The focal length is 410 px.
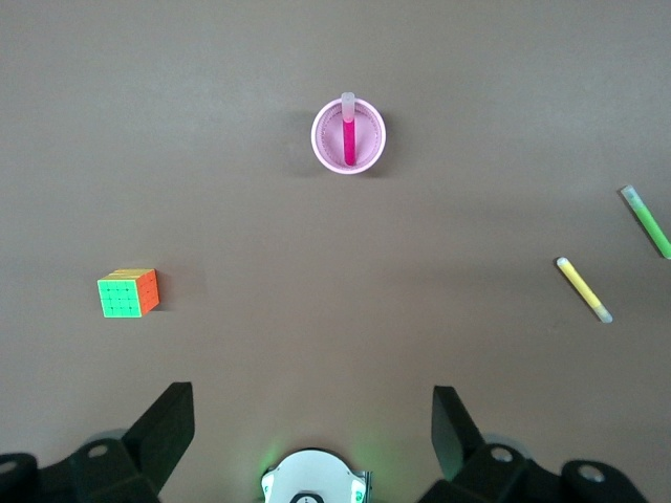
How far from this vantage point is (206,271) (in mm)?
645

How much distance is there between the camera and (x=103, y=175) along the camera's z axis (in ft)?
2.011

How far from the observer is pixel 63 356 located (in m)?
0.699

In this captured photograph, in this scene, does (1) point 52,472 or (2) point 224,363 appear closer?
(1) point 52,472

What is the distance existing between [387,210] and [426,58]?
8.42 inches

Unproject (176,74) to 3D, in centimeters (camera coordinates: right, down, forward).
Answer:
(-22.9, -25.6, 57.1)

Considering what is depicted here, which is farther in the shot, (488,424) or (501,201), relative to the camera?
(488,424)

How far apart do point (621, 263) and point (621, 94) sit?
0.243m

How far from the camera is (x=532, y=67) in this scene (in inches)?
21.47

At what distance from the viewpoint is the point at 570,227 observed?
23.60 inches

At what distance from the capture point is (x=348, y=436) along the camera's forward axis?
712 mm

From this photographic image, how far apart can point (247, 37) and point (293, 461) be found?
683 mm

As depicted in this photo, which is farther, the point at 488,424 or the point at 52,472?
the point at 488,424

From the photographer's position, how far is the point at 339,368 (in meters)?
0.678

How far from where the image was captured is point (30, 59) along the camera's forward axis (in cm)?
57.4

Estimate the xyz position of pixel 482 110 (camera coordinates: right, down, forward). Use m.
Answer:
(0.201, -0.203, 0.563)

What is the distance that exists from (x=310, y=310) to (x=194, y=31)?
0.437 metres
